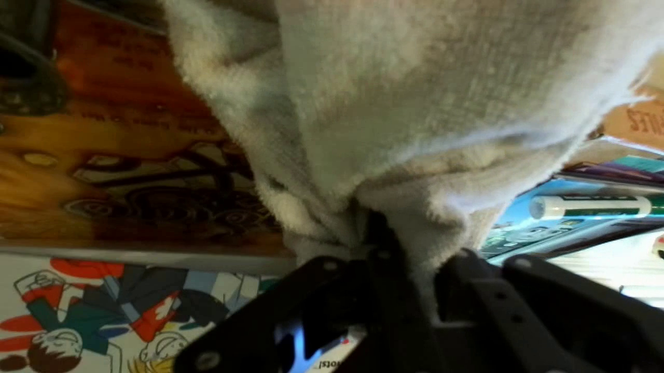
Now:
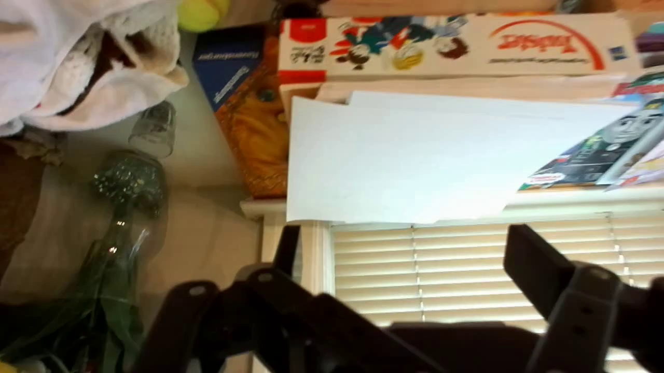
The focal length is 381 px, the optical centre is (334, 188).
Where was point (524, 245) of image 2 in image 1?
on the gripper
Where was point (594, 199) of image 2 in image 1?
hidden
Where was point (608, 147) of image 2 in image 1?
[505, 244]
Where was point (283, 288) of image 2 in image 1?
on the gripper
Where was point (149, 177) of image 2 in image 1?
out of view
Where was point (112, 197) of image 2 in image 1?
out of view
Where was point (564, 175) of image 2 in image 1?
hidden
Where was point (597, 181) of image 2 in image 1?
hidden
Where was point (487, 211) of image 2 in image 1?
hidden
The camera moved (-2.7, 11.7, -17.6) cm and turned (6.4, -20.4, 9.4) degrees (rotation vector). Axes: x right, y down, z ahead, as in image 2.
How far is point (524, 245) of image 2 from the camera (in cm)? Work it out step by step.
Same point in image 1: it moves with the camera, so can't triangulate
Estimated depth ~ 14.6 cm
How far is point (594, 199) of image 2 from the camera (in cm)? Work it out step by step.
Same point in image 1: hidden, so can't triangulate
Estimated depth ~ 62.1 cm
